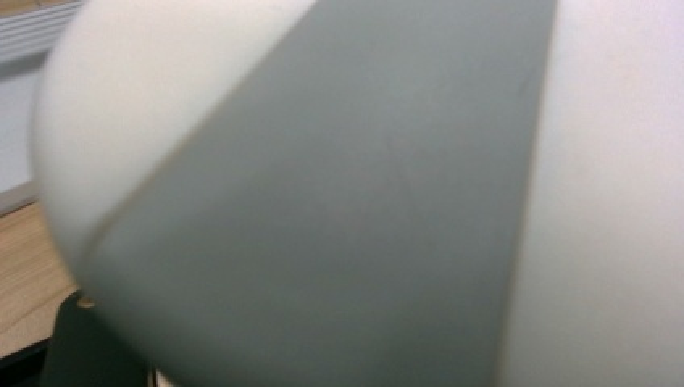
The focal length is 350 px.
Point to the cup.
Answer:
[339, 194]

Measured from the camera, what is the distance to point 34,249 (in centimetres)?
16.1

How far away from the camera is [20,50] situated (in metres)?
0.217

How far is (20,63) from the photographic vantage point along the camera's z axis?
0.687 feet

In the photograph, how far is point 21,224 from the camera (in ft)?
0.548
